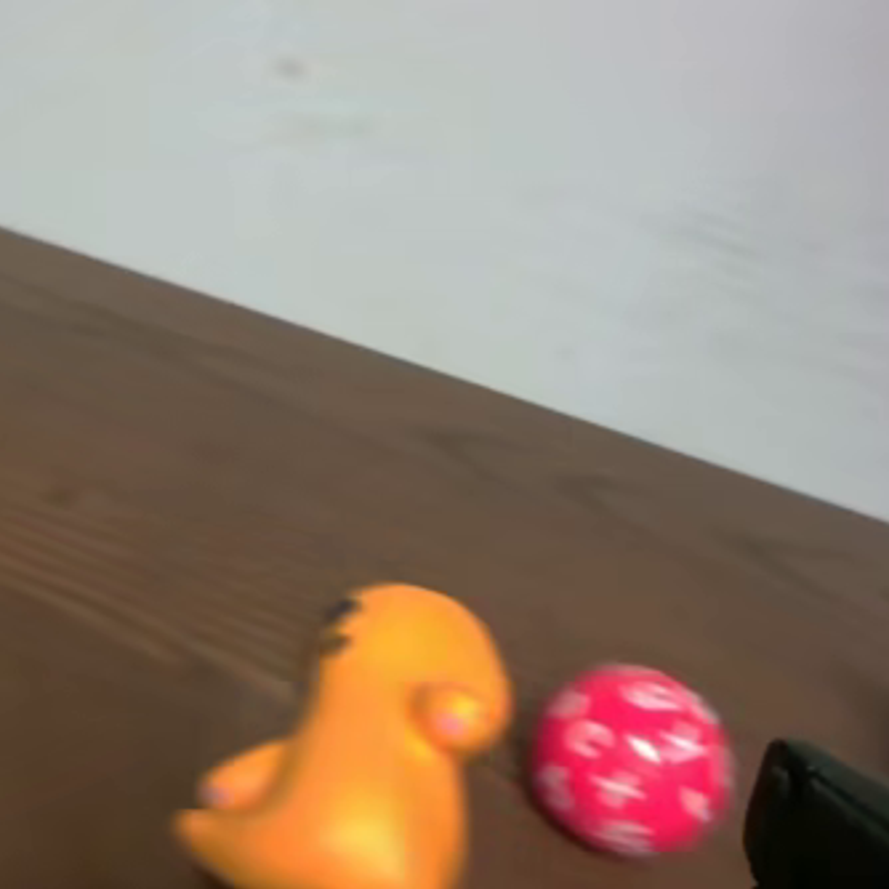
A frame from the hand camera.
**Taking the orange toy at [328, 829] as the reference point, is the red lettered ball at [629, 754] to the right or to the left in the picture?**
right

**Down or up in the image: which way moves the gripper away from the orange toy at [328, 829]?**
up

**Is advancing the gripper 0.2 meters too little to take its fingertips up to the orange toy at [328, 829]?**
No

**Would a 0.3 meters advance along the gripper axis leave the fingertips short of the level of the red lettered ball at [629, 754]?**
No

